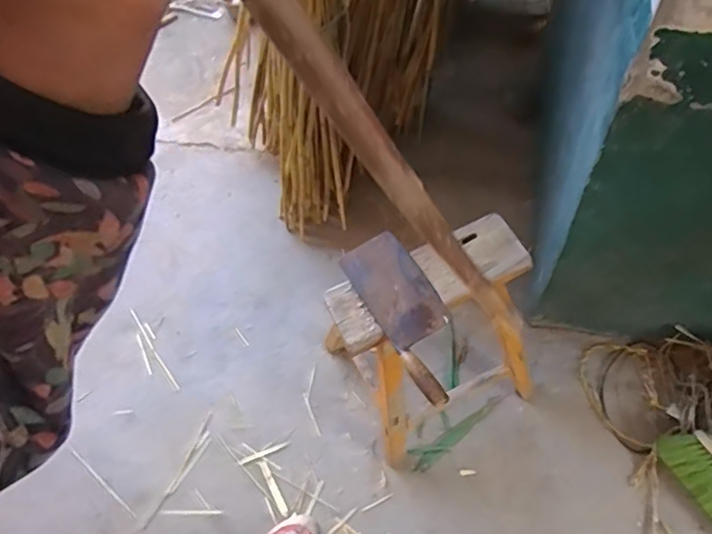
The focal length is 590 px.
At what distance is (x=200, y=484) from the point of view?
4.302 feet

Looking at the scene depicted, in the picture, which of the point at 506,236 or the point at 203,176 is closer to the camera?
the point at 506,236

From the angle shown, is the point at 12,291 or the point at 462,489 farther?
the point at 462,489

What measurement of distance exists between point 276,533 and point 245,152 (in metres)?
1.07

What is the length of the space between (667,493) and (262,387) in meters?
0.92

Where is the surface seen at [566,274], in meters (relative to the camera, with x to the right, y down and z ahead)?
(0.432, 0.016, 1.174)

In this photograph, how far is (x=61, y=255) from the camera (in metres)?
0.24

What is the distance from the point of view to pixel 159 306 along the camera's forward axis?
153.2 cm

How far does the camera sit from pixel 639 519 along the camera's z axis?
1148 millimetres

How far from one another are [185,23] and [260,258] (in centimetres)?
102.4

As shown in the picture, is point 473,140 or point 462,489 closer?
point 462,489

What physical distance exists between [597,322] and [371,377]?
0.55m

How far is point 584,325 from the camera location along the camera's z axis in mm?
1332

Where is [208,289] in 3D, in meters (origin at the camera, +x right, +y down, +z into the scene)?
(-0.377, 0.057, 1.548)

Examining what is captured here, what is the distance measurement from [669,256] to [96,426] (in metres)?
1.26

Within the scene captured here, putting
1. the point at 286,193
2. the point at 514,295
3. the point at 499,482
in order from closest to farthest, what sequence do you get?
the point at 499,482 < the point at 514,295 < the point at 286,193

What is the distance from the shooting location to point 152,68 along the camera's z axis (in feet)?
6.54

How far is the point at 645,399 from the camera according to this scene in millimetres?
1258

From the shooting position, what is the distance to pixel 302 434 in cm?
133.7

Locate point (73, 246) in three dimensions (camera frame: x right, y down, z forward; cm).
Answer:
(-11.0, -0.8, 24.1)

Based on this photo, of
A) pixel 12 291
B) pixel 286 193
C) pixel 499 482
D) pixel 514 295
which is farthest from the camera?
pixel 286 193

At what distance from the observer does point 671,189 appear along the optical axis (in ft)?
2.86

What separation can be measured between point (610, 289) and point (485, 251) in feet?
1.21
